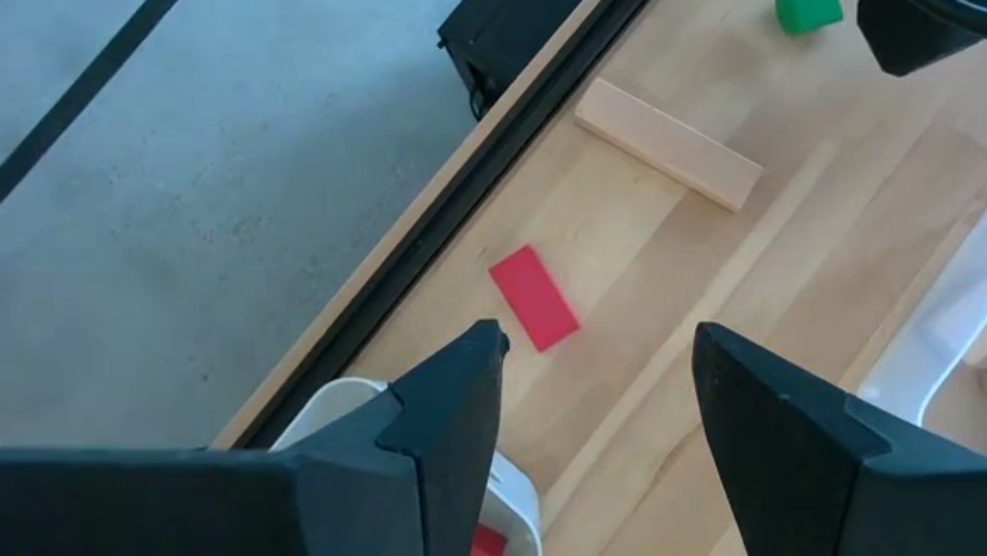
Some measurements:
real length of the red block @ (518, 274)	5.8 cm
depth at the green block @ (806, 5)	34.7 cm
the red block @ (518, 274) aperture needed	3.0 cm
